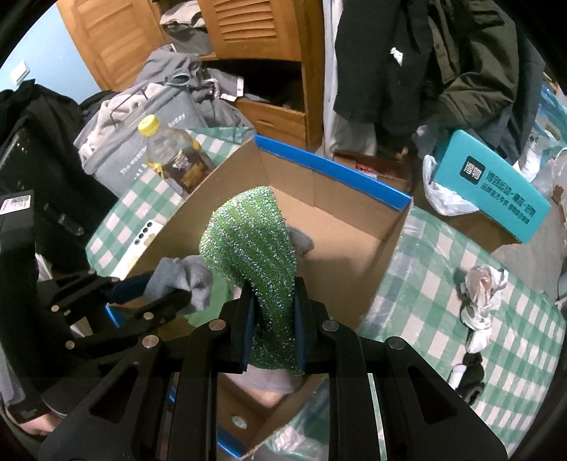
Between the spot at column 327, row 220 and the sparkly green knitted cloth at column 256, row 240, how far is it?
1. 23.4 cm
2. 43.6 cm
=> 1.
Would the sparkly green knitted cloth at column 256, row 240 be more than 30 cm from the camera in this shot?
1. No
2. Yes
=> 1.
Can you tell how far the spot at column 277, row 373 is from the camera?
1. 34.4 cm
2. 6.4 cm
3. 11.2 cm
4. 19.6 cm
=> 4.
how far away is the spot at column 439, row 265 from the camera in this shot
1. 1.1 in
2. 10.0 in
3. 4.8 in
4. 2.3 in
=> 2.
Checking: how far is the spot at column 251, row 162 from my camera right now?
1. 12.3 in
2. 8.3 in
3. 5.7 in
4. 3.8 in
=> 1.
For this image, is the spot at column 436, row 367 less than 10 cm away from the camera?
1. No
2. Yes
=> 1.
